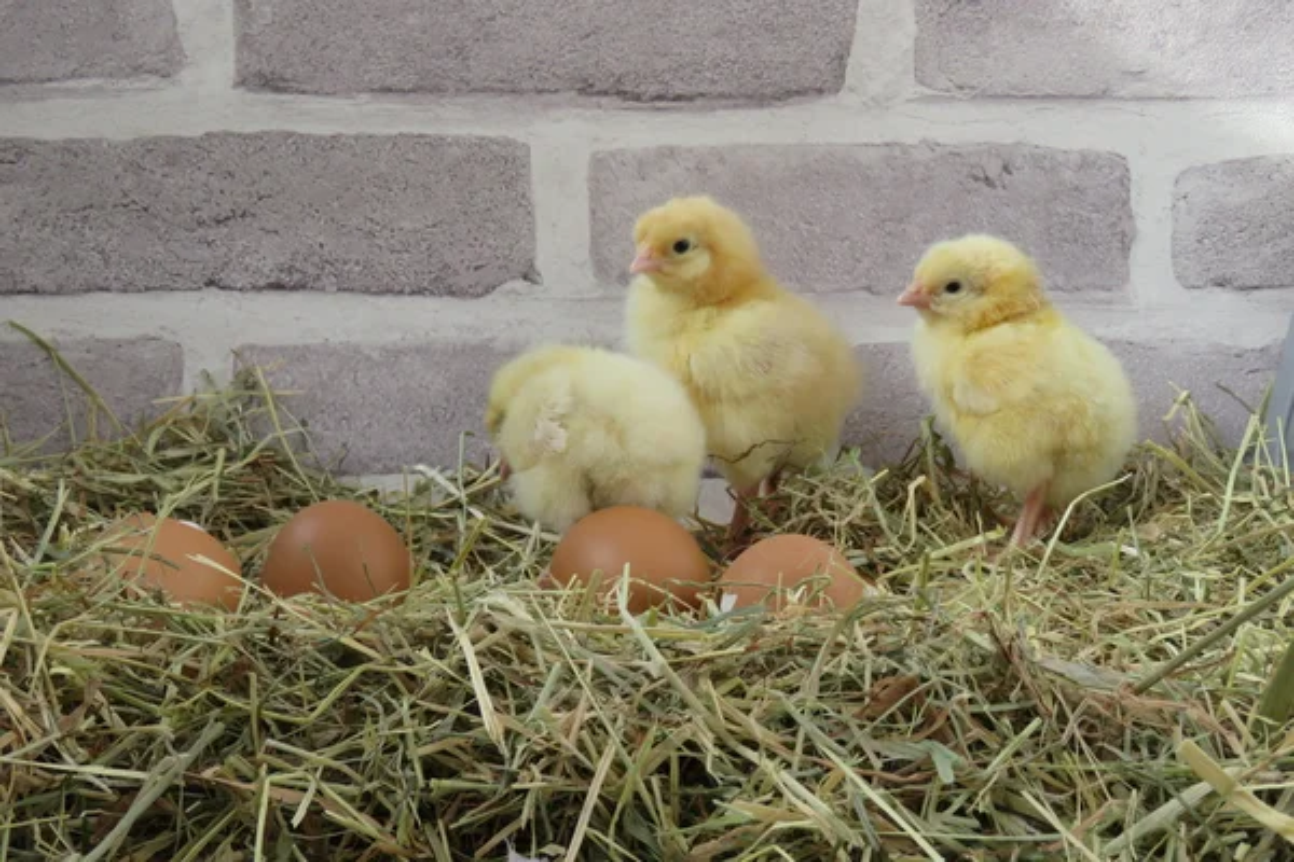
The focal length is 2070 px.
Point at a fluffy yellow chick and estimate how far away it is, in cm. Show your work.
Location: (738, 343)
Opposite edges: (661, 205), (807, 464)
Span in the image = sqrt((807 - 661)**2 + (464 - 205)**2) = 297 px
Actual span ~ 10.8 cm
Depth = focal length * actual span / span in the image = 2070 * 10.8 / 297 = 75.3 cm
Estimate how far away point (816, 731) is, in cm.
56.2
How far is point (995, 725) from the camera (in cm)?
57.5
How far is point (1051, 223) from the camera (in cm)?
81.4
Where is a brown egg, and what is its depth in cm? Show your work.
Location: (635, 548)
Opposite edges: (557, 546), (708, 569)
Span in the image = sqrt((708 - 557)**2 + (569 - 546)**2) = 153 px
Actual span ~ 5.0 cm
Depth = focal length * actual span / span in the image = 2070 * 5.0 / 153 = 67.6 cm
